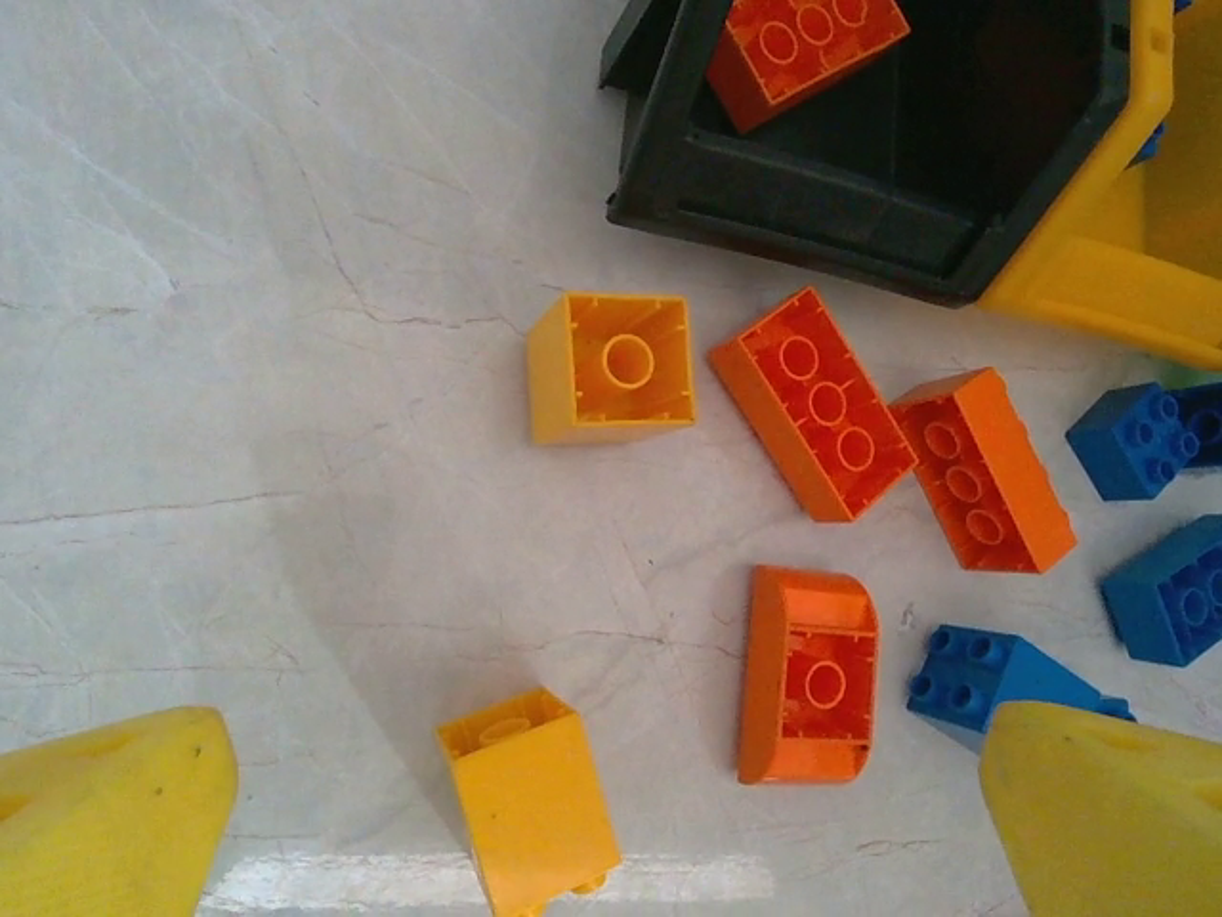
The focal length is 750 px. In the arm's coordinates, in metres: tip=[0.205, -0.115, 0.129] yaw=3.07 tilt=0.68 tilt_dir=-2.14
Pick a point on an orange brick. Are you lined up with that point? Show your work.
Orange brick: at (982, 476)
Where the gripper would land if lowered vertically: (448, 648)
Offset right in the picture ≈ 0.158 m
Offset up in the picture ≈ 0.047 m
Picture right, in the arm's axes = (cos(yaw), sin(yaw)) = (cos(3.07), sin(3.07)) = (-0.997, 0.072)
Picture up, in the arm's axes = (-sin(yaw), cos(yaw)) = (-0.072, -0.997)
Move = offset right × picture right + offset up × picture up = 0.158 × (-0.997, 0.072) + 0.047 × (-0.072, -0.997) = (-0.161, -0.035) m
New position = tip + move = (0.205, -0.115) + (-0.161, -0.035) = (0.044, -0.150) m
Length of the move = √((-0.161)² + (-0.035)²) = 0.165 m
Lined up (within 0.02 m)? 0.165 ≥ 0.02, so no
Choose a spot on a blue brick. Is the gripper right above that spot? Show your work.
Blue brick: at (1165, 597)
Where the gripper would land if lowered vertically: (448, 648)
Offset right in the picture ≈ 0.250 m
Offset up in the picture ≈ 0.008 m
Picture right, in the arm's axes = (cos(yaw), sin(yaw)) = (cos(3.07), sin(3.07)) = (-0.997, 0.072)
Picture up, in the arm's axes = (-sin(yaw), cos(yaw)) = (-0.072, -0.997)
Move = offset right × picture right + offset up × picture up = 0.250 × (-0.997, 0.072) + 0.008 × (-0.072, -0.997) = (-0.250, 0.010) m
New position = tip + move = (0.205, -0.115) + (-0.250, 0.010) = (-0.045, -0.105) m
Length of the move = √((-0.250)² + 0.010²) = 0.250 m
Lined up (within 0.02 m)? 0.250 ≥ 0.02, so no
